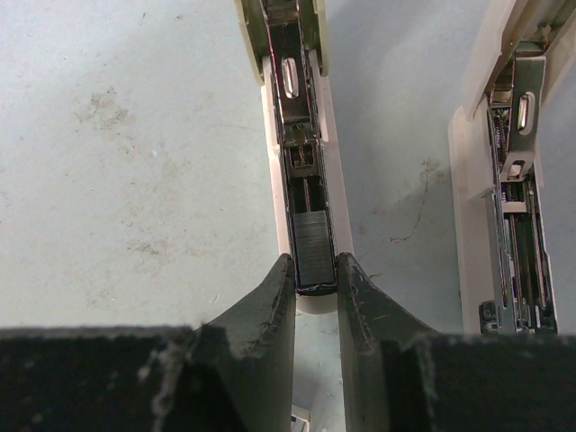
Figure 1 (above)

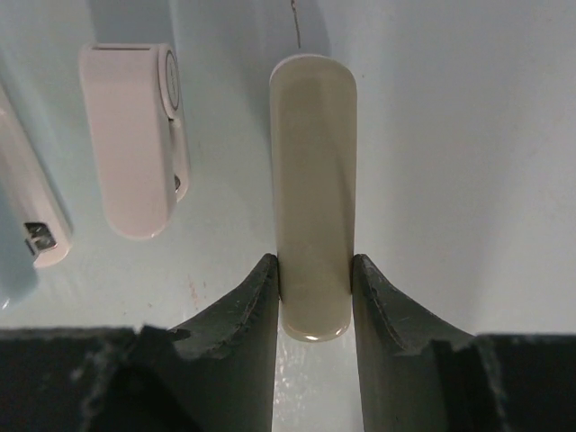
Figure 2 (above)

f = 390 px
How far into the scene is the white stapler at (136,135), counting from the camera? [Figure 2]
Roughly 5.0 inches
